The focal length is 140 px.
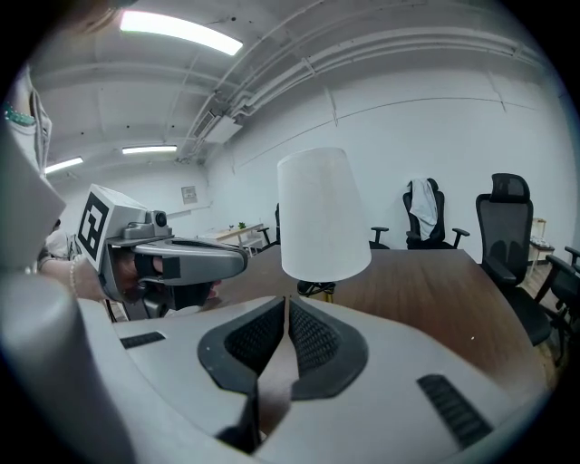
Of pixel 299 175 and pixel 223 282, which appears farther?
pixel 223 282

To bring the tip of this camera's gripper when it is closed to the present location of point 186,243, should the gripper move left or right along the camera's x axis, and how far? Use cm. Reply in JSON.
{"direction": "left", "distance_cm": 12.1}

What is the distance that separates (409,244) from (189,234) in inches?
200.08

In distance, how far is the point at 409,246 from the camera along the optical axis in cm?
122.2

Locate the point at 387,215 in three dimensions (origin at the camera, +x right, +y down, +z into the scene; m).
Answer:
(1.215, -0.192, 1.505)

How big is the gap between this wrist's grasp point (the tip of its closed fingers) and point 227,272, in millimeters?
53

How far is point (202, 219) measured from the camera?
402.6 centimetres

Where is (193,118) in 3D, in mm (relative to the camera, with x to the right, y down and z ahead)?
(-2071, -2404, 2064)

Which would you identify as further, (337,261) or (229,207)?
(229,207)

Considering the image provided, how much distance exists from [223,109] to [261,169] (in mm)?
1523

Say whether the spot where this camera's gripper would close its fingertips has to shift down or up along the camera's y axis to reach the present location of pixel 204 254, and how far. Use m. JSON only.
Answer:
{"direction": "up", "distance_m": 0.033}

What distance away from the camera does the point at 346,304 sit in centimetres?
36.1

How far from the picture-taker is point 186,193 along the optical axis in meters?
3.588

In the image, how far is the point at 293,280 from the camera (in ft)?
1.836

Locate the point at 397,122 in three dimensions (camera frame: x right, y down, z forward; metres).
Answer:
(1.285, -1.297, 1.136)

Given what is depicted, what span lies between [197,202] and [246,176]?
7.412ft

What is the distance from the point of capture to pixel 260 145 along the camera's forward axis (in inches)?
96.06

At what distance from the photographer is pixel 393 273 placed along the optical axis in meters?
0.439

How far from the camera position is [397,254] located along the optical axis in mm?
567

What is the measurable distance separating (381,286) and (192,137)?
4.214 m

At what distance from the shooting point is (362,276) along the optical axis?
47.5cm

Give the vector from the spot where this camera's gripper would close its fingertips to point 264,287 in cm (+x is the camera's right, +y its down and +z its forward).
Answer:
(-10.1, 18.3, 43.0)

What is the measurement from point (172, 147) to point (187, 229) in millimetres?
2410

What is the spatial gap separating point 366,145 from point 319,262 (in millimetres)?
1942

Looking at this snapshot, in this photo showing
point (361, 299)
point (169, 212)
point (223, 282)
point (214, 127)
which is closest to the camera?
point (361, 299)

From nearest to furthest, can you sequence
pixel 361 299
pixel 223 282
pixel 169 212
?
1. pixel 361 299
2. pixel 223 282
3. pixel 169 212

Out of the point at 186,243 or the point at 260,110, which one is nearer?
the point at 186,243
